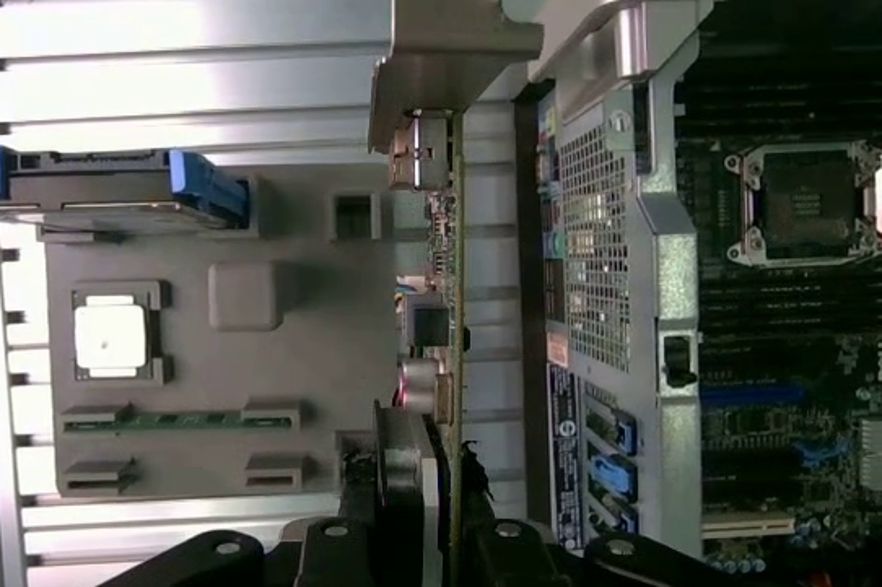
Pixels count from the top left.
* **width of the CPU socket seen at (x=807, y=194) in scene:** 82 millimeters
